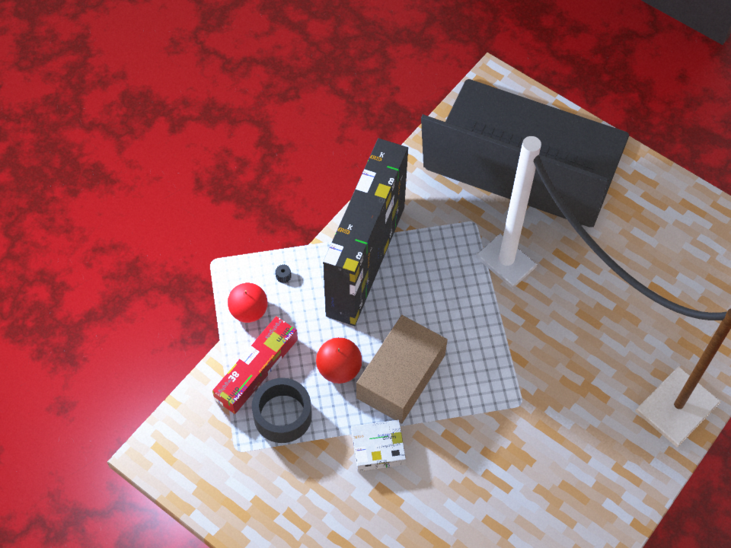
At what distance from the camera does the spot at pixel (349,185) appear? 306 centimetres.
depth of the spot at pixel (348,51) 328 centimetres.
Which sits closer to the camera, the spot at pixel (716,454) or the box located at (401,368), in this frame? The box located at (401,368).
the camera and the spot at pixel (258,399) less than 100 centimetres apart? No.
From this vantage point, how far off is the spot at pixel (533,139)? 192 centimetres.
